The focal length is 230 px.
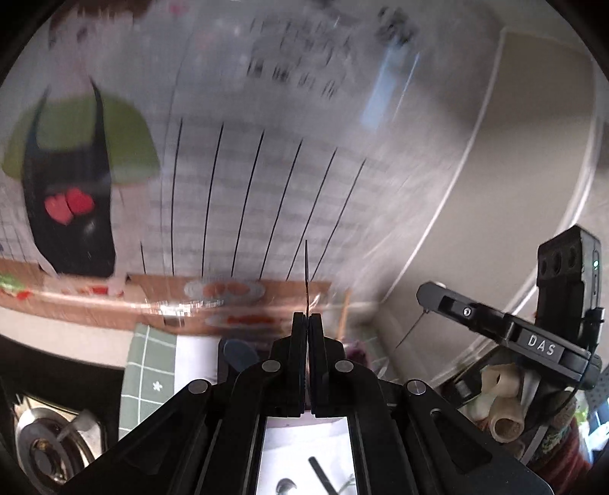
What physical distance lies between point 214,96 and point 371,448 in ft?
0.822

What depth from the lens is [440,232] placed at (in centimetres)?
34.8

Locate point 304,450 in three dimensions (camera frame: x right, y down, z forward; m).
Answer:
(-0.002, 0.264, 0.240)

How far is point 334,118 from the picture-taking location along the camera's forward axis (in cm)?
21.3

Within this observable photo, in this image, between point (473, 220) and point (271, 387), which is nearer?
point (271, 387)

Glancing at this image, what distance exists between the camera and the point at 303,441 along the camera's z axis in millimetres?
252

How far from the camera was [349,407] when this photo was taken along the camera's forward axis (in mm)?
64

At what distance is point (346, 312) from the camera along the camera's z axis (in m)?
0.431

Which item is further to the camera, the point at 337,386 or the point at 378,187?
the point at 378,187

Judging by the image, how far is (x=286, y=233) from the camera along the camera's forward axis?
0.289 meters

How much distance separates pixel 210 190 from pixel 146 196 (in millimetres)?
72

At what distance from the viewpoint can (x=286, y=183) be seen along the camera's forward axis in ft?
0.811

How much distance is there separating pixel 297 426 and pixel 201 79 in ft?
1.391

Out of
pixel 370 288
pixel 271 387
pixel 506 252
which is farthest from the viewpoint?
pixel 370 288

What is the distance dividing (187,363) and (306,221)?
268 millimetres

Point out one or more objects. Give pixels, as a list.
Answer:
- thin dark strip [306, 262]

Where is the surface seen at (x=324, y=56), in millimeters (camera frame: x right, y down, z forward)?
(19, -196, 165)

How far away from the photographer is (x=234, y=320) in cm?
34.4
